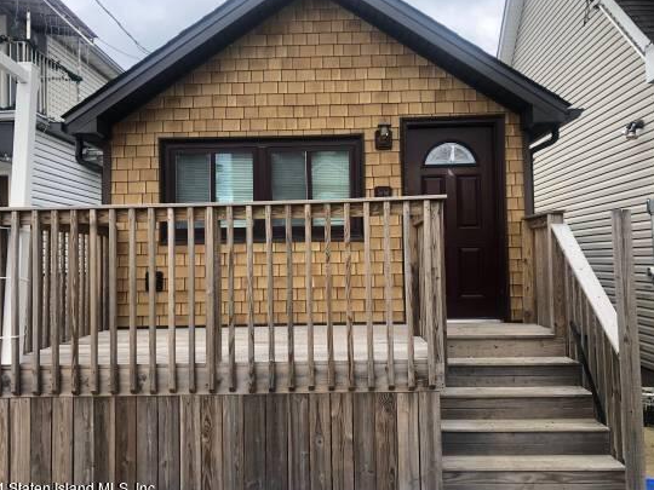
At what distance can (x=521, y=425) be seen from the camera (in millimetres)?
4091

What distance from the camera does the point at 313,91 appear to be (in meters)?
5.85

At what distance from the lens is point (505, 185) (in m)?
5.79

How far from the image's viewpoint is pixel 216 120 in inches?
230

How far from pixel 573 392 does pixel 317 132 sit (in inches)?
136

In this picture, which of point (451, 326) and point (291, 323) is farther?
point (451, 326)

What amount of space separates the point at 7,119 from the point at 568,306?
7.80m

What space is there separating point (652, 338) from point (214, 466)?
6137 millimetres

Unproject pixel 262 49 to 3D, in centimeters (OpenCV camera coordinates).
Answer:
(-70, -211, 583)

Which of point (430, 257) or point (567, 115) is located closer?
point (430, 257)

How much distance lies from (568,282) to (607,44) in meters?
5.25

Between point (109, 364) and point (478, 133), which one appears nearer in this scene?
point (109, 364)

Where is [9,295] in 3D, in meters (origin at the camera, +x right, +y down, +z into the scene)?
(-2.28, 0.37, 3.87)

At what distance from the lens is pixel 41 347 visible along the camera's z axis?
4.06 m

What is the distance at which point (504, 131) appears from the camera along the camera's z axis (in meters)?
5.79

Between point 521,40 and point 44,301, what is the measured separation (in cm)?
1121

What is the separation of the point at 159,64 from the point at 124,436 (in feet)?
11.4

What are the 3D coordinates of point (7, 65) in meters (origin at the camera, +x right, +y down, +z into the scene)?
(-2.76, -1.55, 4.64)

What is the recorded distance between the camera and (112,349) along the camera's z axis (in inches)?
146

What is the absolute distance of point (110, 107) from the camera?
17.5ft

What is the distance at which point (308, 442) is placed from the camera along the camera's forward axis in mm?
3725
